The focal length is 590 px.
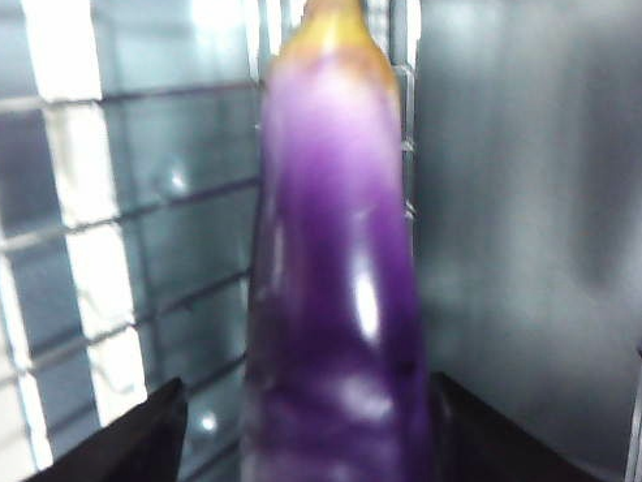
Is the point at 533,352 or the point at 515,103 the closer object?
the point at 515,103

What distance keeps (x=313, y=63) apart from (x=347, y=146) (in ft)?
0.047

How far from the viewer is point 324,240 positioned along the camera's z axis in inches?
3.78

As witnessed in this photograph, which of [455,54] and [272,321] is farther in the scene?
[455,54]

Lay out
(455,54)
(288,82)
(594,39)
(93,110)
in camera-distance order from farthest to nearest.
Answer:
(455,54), (594,39), (93,110), (288,82)

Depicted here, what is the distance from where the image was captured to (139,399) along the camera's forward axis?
206 millimetres

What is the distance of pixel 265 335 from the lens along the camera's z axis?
10.2 cm

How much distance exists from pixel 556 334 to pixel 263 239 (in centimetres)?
19.2

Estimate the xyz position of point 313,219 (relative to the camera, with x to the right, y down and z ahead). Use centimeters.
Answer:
(-0.1, -0.4, 9.6)

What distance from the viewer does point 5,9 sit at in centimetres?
14.4

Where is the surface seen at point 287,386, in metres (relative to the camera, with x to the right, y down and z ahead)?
(-0.006, 0.025, 0.101)

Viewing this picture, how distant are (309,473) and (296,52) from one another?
71 mm

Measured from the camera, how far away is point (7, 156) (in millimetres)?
157

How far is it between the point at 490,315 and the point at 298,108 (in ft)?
0.645

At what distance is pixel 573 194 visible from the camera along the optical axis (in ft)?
0.771

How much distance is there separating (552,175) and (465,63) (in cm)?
5.7

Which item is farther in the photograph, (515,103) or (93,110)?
(515,103)

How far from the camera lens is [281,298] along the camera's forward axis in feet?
0.326

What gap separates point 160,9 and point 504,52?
0.433 ft

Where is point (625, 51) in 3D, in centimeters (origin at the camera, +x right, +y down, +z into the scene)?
(10.8, -6.7, 21.4)

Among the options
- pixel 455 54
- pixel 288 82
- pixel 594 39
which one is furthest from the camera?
pixel 455 54

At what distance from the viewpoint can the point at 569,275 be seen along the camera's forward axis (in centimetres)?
24.4

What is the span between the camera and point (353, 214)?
96 millimetres
